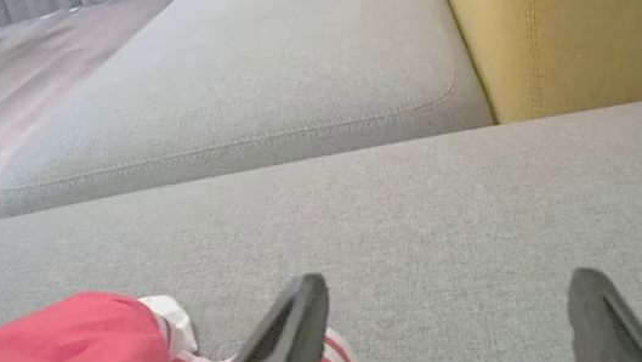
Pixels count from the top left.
Q1. camera to the surface at (111, 185) distance pls
(Unit: cm) No need to be exact.
A1. approx. 67 cm

Q2. Please identify which of the surface at (446, 113) and the surface at (592, 230) is nearest the camera.
A2. the surface at (592, 230)

Q3. So how far away from us is the surface at (92, 47) in this picture in cm? No need to be exact.
A3. approx. 294 cm

Q4. Checking: how far is the surface at (182, 123) from my camera right now in cm? No need to be exact.
A4. approx. 69 cm

Q5. Estimate the camera's range to the surface at (204, 174). (Unit: cm) No need to be exact.
A5. approx. 66 cm

